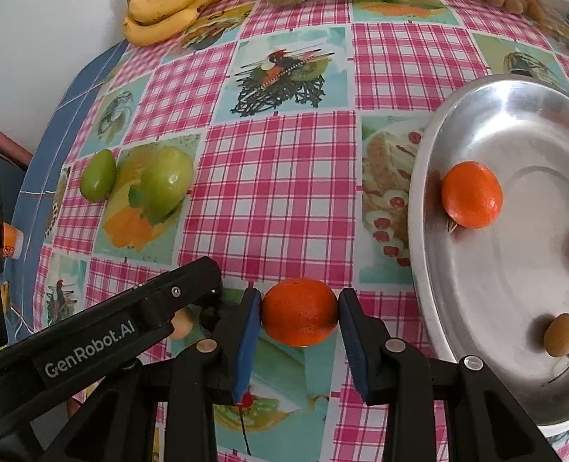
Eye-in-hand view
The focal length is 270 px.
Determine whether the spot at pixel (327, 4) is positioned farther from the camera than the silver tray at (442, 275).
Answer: yes
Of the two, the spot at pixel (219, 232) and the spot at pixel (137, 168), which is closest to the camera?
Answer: the spot at pixel (219, 232)
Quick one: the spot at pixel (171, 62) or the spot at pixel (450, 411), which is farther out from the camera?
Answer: the spot at pixel (171, 62)
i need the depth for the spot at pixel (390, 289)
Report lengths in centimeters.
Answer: about 14.0 cm
